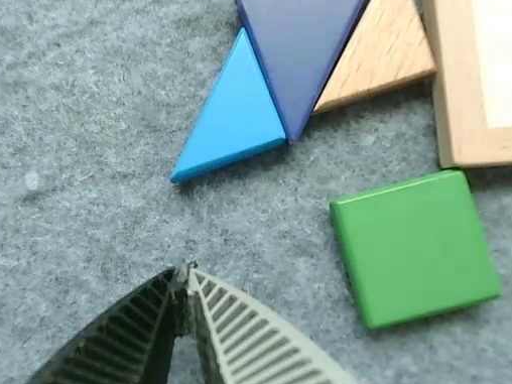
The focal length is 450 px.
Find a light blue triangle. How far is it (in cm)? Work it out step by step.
Position in the image: (233, 114)
Edge pixels: (205, 103), (283, 141)
Span in the image = sqrt((283 - 205)^2 + (141 - 103)^2) = 87 px
Actual span ≈ 2.4 cm
Depth = focal length * actual span / span in the image = 450 * 2.4 / 87 = 12.4 cm
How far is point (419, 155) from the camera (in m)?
0.129
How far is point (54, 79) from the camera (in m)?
0.141
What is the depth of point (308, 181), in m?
0.132
